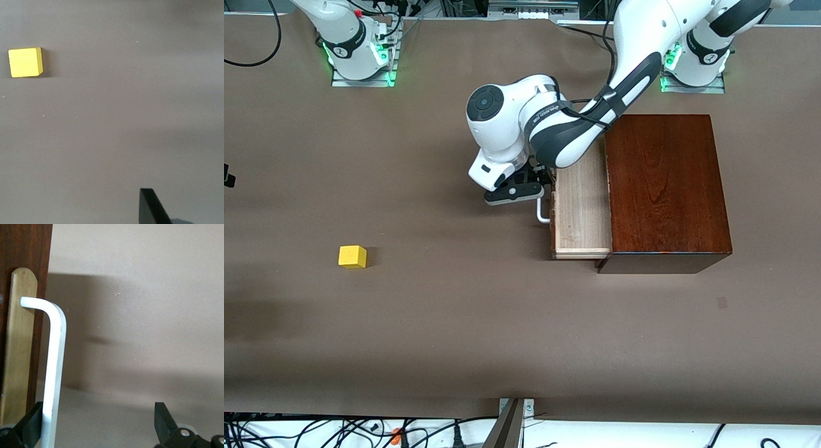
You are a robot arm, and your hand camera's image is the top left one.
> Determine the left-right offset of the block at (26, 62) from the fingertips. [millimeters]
left by 83 millimeters
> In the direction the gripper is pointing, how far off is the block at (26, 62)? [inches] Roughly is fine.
about 12 inches
